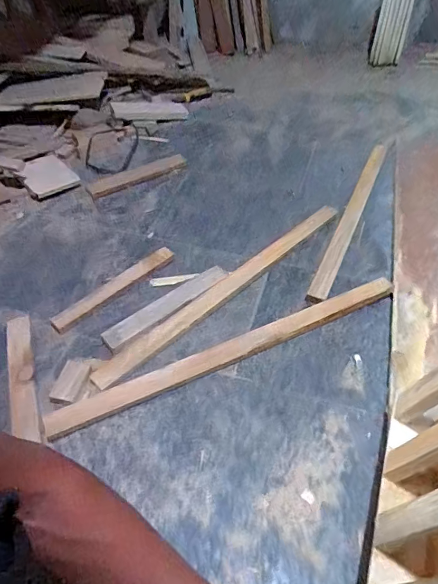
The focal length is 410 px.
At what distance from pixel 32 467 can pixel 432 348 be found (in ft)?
2.03

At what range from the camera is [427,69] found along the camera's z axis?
5.275 ft

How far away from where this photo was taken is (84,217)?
1.00 metres

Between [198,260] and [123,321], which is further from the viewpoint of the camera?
[198,260]

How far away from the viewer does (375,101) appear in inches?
55.21

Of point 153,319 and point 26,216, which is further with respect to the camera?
point 26,216

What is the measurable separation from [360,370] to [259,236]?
1.298 ft

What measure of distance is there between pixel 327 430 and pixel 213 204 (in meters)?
0.63

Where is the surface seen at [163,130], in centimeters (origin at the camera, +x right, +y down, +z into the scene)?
(-17.8, -52.2, 131.9)

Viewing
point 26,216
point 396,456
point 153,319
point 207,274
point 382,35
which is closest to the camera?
point 396,456

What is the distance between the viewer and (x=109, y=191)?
1075 millimetres

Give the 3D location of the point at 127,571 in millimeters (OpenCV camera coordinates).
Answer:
(-79, 241, 354)

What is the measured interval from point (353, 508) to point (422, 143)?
3.597 feet

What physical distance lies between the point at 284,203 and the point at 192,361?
53.6 cm

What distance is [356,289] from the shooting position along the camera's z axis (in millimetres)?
793

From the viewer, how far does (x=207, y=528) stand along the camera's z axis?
535 mm

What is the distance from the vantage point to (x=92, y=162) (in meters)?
1.27

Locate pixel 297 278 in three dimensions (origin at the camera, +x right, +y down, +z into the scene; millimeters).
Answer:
(164, -29, 854)

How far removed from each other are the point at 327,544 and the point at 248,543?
0.10 meters

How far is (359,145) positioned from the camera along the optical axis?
1.21 metres

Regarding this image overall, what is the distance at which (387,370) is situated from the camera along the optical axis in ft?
2.25

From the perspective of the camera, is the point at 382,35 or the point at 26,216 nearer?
the point at 26,216

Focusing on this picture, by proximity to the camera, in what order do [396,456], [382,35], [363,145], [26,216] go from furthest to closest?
1. [382,35]
2. [363,145]
3. [26,216]
4. [396,456]
